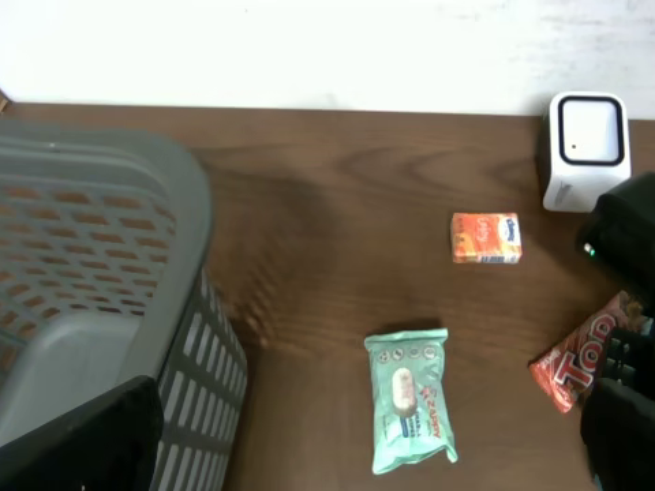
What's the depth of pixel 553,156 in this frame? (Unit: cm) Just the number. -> 47.9
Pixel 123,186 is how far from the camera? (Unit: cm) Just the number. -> 27.2
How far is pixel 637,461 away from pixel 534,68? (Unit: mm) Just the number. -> 569
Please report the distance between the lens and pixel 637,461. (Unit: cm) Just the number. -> 7.4
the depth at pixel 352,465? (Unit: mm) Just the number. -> 414
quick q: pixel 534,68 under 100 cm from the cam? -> yes
